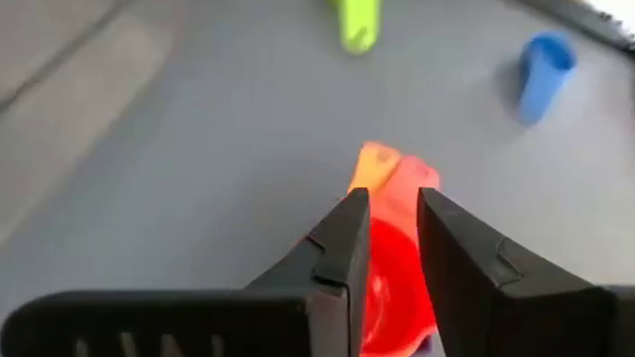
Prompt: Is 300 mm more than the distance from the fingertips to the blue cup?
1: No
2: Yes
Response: 1

